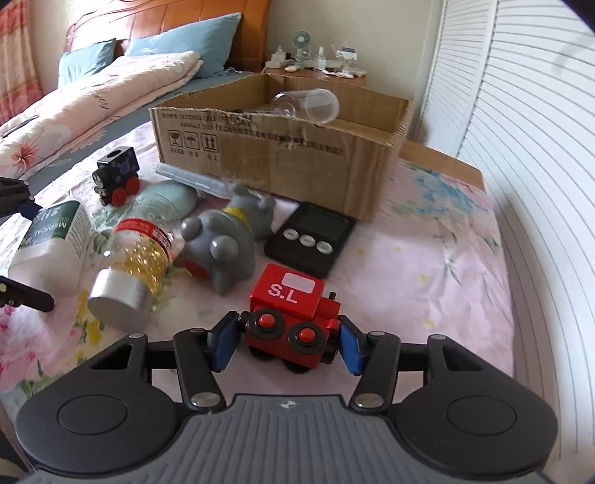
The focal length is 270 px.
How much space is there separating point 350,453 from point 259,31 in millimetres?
1476

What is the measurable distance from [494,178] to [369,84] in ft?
3.62

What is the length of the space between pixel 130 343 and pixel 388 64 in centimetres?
157.4

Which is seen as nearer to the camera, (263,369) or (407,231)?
(263,369)

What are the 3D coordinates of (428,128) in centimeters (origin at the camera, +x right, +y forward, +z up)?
(65.3, 106.3, 58.9)

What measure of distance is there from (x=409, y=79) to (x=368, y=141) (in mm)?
1410

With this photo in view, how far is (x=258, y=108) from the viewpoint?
1.383 feet

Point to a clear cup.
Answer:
(308, 104)

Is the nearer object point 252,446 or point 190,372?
point 252,446

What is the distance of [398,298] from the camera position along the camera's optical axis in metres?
0.18

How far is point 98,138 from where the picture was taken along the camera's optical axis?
0.59 meters

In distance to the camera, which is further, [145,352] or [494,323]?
[494,323]

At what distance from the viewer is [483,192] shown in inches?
11.93

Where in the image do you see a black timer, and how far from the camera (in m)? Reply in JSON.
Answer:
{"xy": [309, 239], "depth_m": 0.210}

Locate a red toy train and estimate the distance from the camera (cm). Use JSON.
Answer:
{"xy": [293, 316], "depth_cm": 12.9}

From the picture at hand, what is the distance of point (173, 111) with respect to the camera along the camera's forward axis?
0.24 m

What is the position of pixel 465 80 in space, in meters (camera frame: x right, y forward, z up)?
(0.564, 0.610, 0.557)

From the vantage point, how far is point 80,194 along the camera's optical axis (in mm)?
266

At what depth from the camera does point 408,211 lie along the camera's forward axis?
0.26 meters

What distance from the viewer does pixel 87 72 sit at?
1.16 metres
